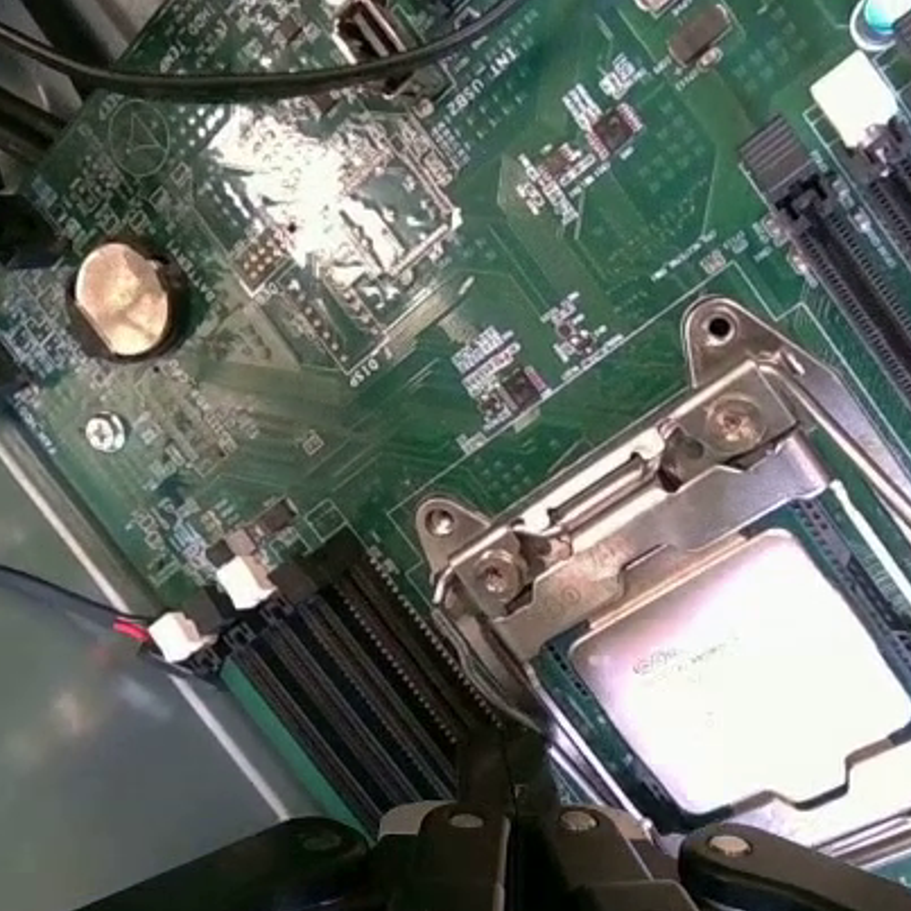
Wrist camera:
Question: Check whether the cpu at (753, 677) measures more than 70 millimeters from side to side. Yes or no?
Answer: No

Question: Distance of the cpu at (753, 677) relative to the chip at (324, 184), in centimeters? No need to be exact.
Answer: 11 centimeters

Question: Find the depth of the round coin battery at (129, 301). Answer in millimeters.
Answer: 160 millimeters

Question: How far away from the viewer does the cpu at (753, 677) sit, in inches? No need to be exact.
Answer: 6 inches

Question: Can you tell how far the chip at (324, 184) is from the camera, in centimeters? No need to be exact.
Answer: 15 centimeters

